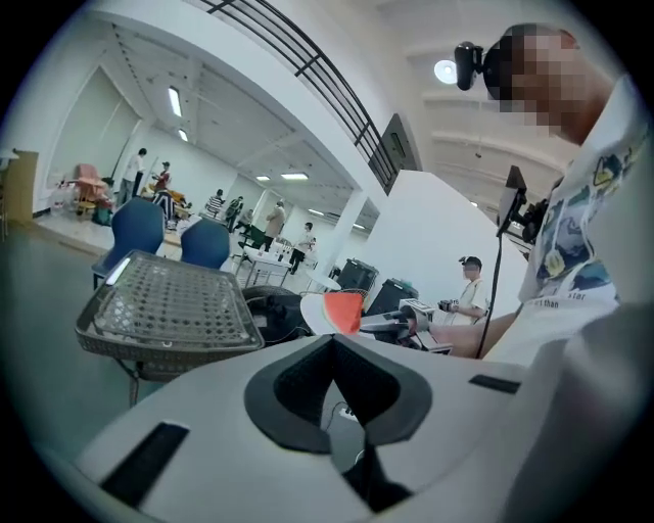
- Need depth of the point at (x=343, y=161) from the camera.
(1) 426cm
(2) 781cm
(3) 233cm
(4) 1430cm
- (3)
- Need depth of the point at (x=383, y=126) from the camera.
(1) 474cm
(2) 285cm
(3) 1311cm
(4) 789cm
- (2)
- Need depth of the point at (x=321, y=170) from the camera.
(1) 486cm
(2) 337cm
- (2)
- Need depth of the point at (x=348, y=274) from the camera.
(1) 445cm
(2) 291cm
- (2)
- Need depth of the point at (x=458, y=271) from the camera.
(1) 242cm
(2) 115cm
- (1)
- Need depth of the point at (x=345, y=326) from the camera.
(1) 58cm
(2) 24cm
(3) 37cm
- (2)
